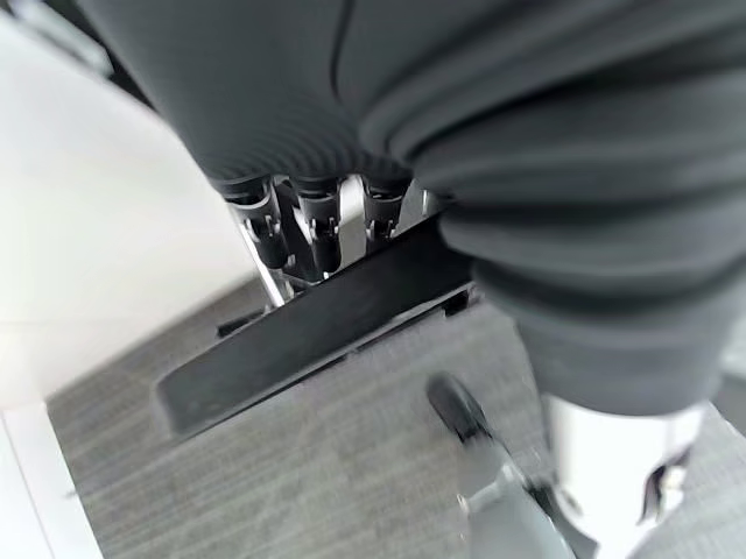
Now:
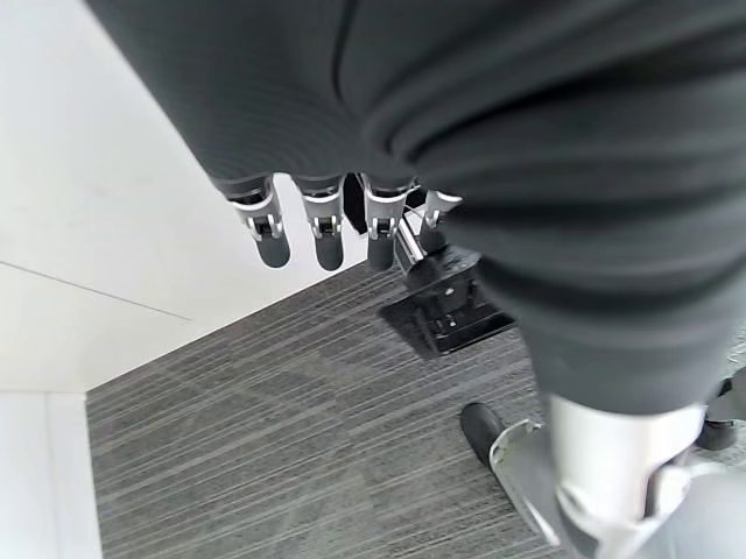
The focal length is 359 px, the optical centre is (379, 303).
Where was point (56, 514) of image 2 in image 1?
[43, 522]
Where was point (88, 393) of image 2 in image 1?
[46, 399]
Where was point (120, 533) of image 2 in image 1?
[111, 527]
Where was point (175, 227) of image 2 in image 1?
[61, 248]
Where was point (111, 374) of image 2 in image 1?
[63, 380]
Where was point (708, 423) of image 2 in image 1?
hidden
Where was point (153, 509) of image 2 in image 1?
[138, 502]
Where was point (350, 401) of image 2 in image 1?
[314, 383]
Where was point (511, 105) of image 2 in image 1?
on the gripper
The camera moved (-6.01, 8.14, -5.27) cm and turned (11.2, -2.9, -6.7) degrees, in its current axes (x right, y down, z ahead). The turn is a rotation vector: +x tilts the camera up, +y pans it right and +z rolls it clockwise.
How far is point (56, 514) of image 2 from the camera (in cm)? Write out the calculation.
Same point in image 1: (43, 522)
Lens distortion: small
Without the rotation = (43, 522) rotated by (-11.2, 2.9, 6.7) degrees = (3, 571)
Disparity in y = 571 − 514 = 57 px
Pixels from centre = 571 − 303 = 268 px
Depth = (focal length × move down − pixels from centre × move ahead) / disparity = (359 × 8.14 − 268 × (-5.27)) / 57 = (2922.26 − (-1412.36)) / 57 = 4334.62 / 57 = 76.0 cm
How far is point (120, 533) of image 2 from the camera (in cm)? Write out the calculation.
Same point in image 1: (111, 527)
Lens distortion: small
Without the rotation = (111, 527) rotated by (-11.2, 2.9, 6.7) degrees = (71, 589)
Disparity in y = 589 − 533 = 56 px
Pixels from centre = 589 − 303 = 286 px
Depth = (focal length × move down − pixels from centre × move ahead) / disparity = (359 × 8.14 − 286 × (-5.27)) / 56 = (2922.26 − (-1507.22)) / 56 = 4429.48 / 56 = 79.1 cm
